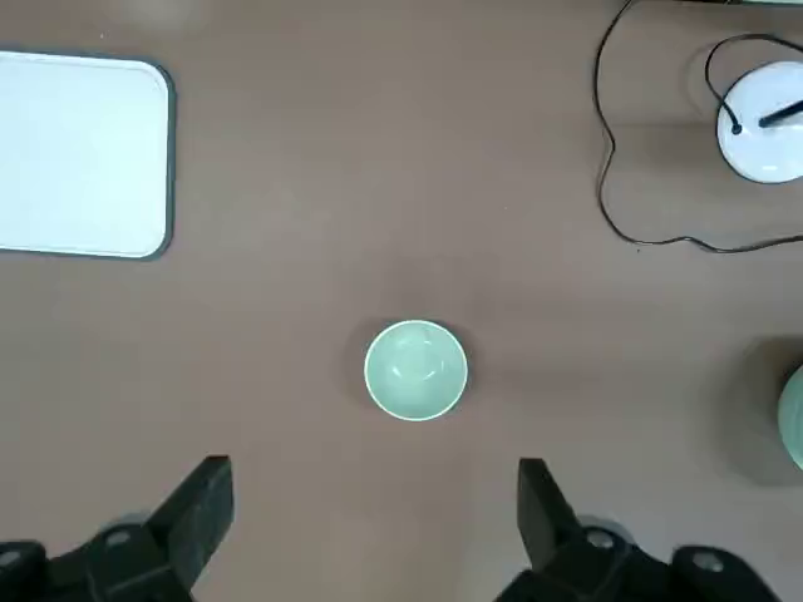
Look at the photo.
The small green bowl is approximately 5 inches in width.
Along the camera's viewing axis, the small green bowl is 24 inches out.
